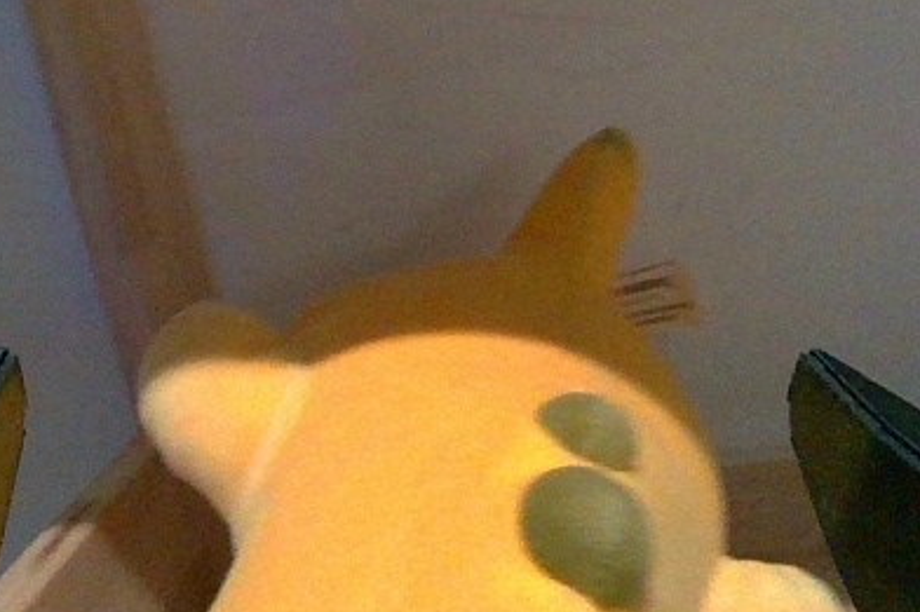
Asked which side of the wooden upright post at (78, 52) the orange-yellow plush animal at (442, 521) is on, which answer would be a lie, left or right?
=> left
Suppose the picture is rotated 180 degrees. Which side of the gripper would the wooden upright post at (78, 52) then be on, left or right?
=> right
To stretch a string straight from the camera to one object, which needs the longer string, the wooden upright post at (78, 52) or the orange-yellow plush animal at (442, 521)?
=> the wooden upright post
